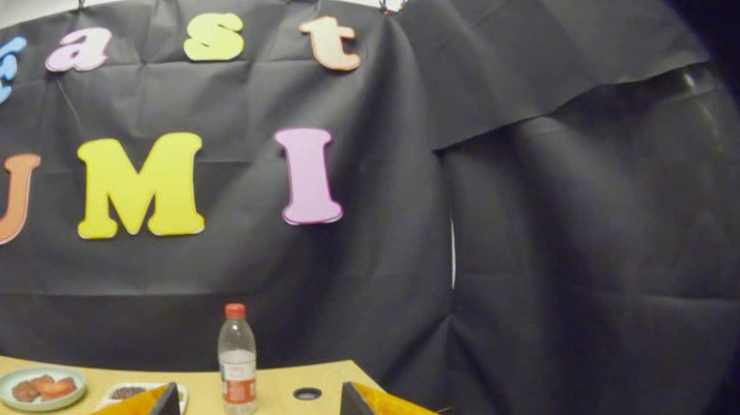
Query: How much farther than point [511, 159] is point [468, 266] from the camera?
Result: About 12.1 cm further away.
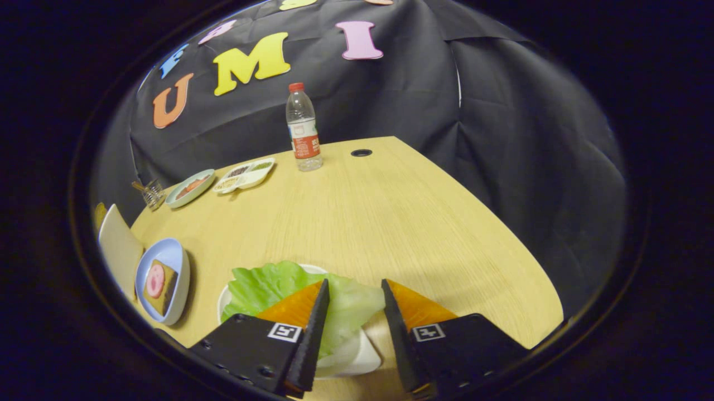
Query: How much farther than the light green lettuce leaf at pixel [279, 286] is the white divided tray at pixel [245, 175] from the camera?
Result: About 25.3 cm further away.
